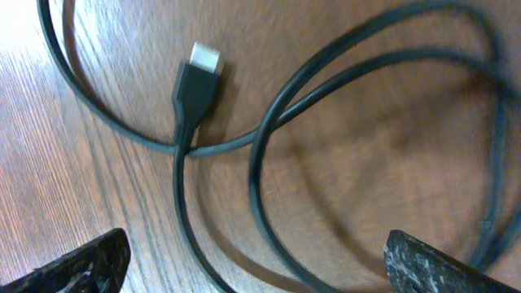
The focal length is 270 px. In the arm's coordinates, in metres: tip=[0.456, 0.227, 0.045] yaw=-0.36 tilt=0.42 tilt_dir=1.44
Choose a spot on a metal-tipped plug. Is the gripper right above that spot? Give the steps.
Metal-tipped plug: at (198, 75)
Spot straight below the gripper: (267, 207)
Offset right in the picture ≈ -0.036 m
Offset up in the picture ≈ 0.069 m
Picture right, in the arm's axes = (cos(yaw), sin(yaw)) = (cos(-0.36), sin(-0.36)) = (0.936, -0.352)
Picture up, in the arm's axes = (-sin(yaw), cos(yaw)) = (0.352, 0.936)
Move = offset right · picture right + offset up · picture up = -0.036 · (0.936, -0.352) + 0.069 · (0.352, 0.936) = (-0.009, 0.077) m
New position = tip + move = (0.456, 0.227) + (-0.009, 0.077) = (0.447, 0.304) m
Length of the move = √((-0.009)² + 0.077²) = 0.078 m
Lined up (within 0.02 m)? 0.078 ≥ 0.02, so no
